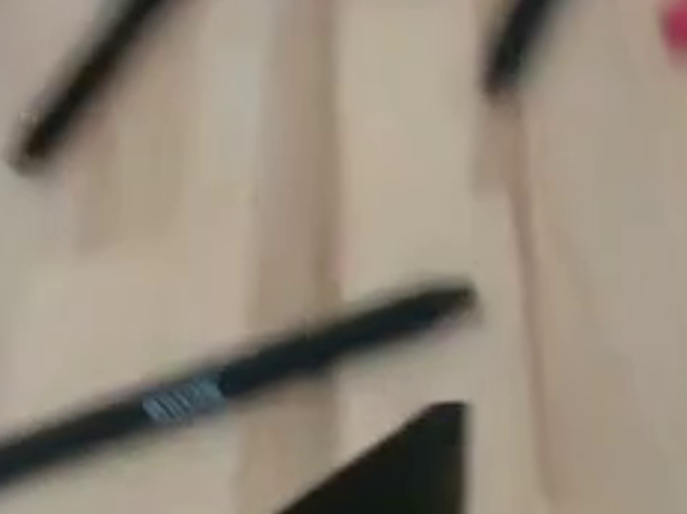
the spot at [572, 349] distance from lens (cm): 20
distance from camera to the spot at [171, 470] (cm): 23
the spot at [397, 366] z distance from camera (cm): 22
measured depth of the spot at [453, 381] (cm): 21
the spot at [405, 147] camera depth (cm): 24
camera range to the spot at [489, 316] (cm): 21
depth at the spot at [402, 399] (cm): 21
